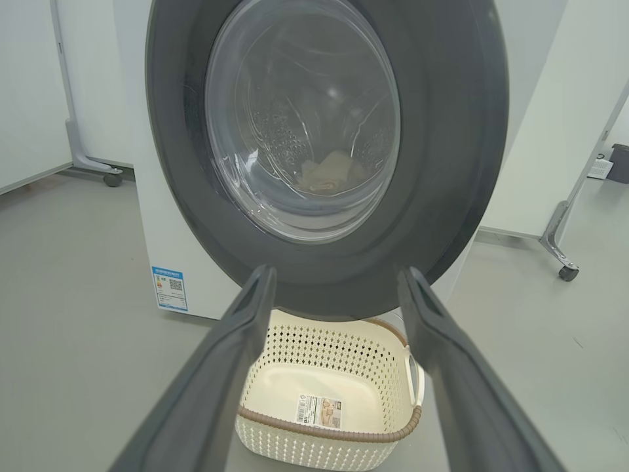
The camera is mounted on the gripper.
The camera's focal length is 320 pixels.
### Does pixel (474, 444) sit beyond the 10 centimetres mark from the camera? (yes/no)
no

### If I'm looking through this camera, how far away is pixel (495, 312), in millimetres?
839

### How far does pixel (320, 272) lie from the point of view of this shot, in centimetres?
39.8

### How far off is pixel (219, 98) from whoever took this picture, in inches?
17.8

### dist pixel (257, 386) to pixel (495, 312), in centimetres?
65.0

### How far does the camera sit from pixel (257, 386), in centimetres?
58.1

